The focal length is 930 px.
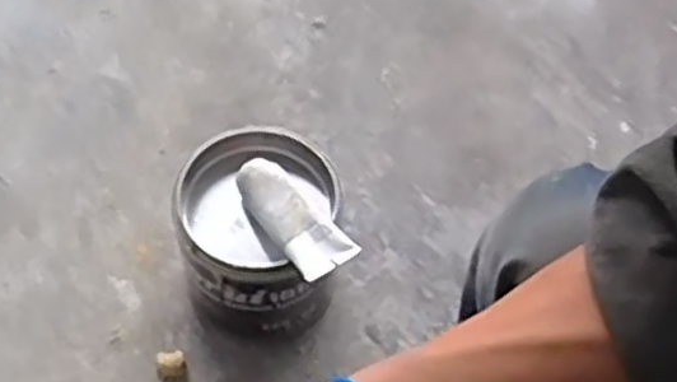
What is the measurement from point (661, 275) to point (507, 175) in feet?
2.24

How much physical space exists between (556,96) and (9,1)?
66.4 cm

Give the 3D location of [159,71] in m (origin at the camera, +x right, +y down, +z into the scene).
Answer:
(-0.209, -0.138, 1.080)

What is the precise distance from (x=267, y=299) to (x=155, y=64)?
37.7 centimetres

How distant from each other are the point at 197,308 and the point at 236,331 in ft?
0.15

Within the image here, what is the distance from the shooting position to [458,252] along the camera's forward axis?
0.99 m

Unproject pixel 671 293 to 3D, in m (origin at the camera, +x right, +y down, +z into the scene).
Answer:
(0.128, 0.040, 0.367)

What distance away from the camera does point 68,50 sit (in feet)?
3.56

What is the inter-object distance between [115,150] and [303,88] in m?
0.23

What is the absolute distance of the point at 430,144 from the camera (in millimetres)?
1060

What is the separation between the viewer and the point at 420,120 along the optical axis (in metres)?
1.07

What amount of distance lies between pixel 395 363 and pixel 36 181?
71.0 cm

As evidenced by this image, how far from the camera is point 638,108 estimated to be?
1.08 metres

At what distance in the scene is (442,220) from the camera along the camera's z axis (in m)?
1.01

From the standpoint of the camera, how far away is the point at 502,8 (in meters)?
1.16

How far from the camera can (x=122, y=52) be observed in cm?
109.1

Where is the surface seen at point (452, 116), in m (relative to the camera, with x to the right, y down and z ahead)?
(0.129, -0.085, 1.080)

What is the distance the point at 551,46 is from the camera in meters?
1.13
